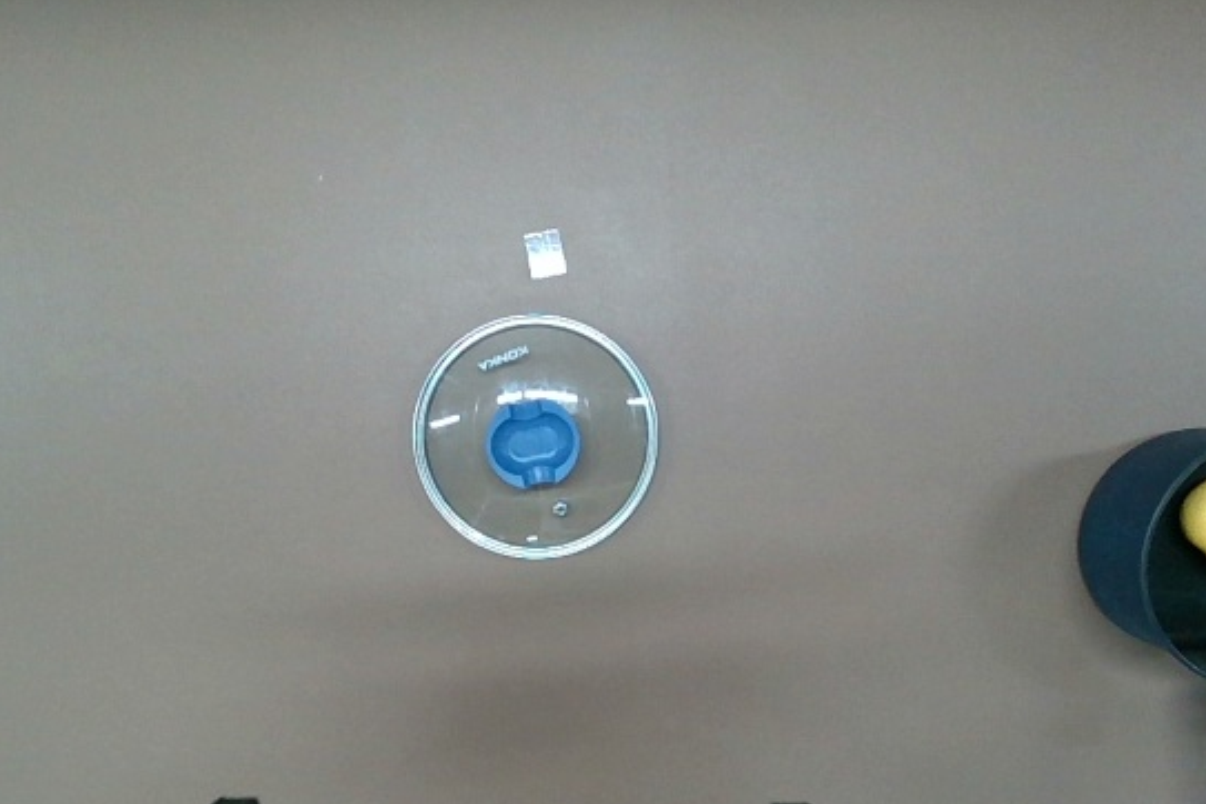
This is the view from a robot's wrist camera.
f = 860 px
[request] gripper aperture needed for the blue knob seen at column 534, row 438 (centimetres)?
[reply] 6.2 cm.
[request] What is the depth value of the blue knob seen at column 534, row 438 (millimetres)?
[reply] 572 mm.
